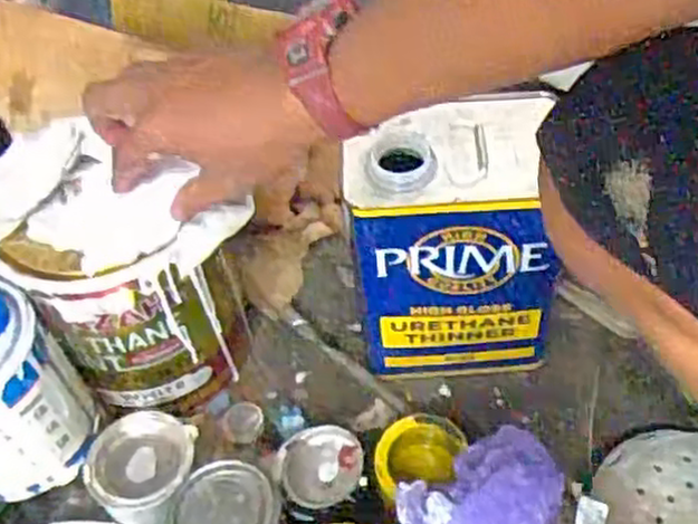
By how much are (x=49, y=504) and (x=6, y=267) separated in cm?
20.2

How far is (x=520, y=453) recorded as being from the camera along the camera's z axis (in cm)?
48.6

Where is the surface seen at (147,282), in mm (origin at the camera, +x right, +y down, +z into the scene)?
(-139, 14, 606)

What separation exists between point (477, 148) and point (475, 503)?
9.87 inches

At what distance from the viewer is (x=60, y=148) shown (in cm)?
60.4

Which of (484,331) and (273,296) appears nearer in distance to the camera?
(484,331)

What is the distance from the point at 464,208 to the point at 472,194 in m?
0.011

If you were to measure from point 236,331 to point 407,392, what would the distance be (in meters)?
0.167

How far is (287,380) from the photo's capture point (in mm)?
779

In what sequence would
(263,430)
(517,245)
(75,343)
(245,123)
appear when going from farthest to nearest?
(263,430) > (75,343) > (517,245) > (245,123)

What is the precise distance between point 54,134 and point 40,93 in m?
0.199

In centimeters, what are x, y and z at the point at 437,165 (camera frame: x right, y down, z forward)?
(6.2, -6.7, 57.1)

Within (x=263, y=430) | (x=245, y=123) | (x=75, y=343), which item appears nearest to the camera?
(x=245, y=123)

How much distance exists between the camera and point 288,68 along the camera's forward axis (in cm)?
45.8

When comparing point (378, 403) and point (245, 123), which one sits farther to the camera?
point (378, 403)

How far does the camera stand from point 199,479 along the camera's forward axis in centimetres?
58.0

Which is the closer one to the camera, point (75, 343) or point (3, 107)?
point (75, 343)

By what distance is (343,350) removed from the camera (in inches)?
30.99

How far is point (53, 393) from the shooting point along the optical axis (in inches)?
23.55

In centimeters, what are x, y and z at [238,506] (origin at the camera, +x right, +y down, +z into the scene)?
(-7.1, 16.1, 56.6)

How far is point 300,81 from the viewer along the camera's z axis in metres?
0.458

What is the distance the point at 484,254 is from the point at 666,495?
0.238 m

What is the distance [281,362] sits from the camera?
78.7 cm
